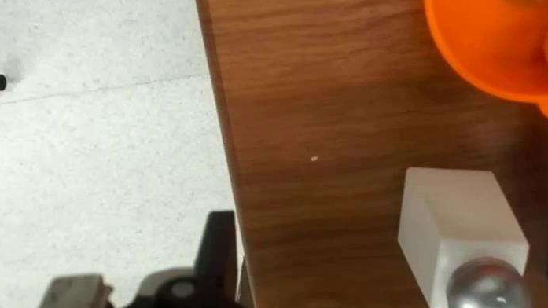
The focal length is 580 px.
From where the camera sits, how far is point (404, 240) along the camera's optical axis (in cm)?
23.6

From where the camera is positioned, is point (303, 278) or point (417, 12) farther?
point (303, 278)

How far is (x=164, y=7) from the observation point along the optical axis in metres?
0.959

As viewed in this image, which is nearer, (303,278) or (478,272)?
(478,272)

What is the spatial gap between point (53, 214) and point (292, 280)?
0.947m

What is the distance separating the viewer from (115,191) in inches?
42.56

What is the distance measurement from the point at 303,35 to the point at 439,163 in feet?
0.257

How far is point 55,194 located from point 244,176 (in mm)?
933

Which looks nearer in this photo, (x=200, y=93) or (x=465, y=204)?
(x=465, y=204)

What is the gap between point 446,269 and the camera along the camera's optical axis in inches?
7.41

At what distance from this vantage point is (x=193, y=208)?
3.552 feet

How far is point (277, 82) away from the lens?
0.775 ft

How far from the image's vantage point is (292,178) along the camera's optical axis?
250 millimetres

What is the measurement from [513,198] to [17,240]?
3.563 feet

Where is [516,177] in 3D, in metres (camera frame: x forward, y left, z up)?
(0.240, -0.103, -0.010)

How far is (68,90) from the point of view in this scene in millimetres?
1021

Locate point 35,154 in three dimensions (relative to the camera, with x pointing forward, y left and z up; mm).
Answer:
(1068, 435, -1)
